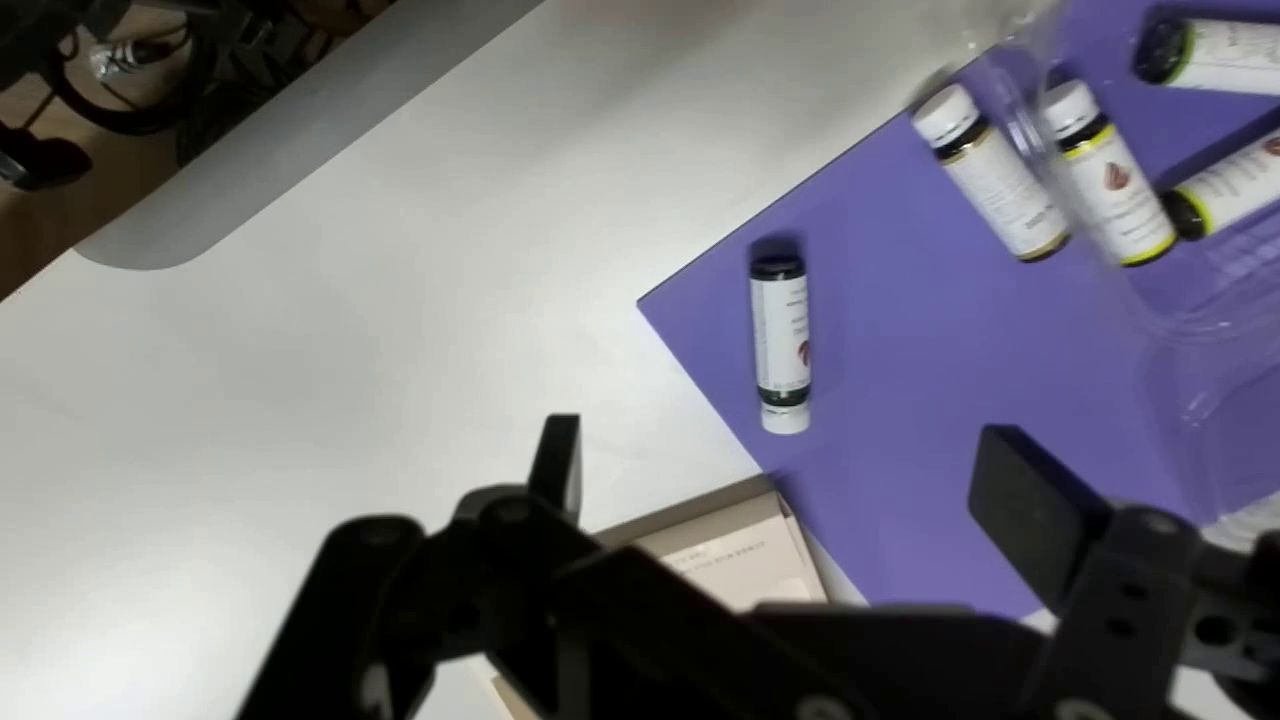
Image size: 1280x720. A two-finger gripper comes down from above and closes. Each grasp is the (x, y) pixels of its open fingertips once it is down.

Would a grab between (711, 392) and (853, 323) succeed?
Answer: Yes

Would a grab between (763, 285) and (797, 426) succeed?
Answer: No

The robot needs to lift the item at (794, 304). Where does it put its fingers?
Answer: [[732, 349], [828, 339]]

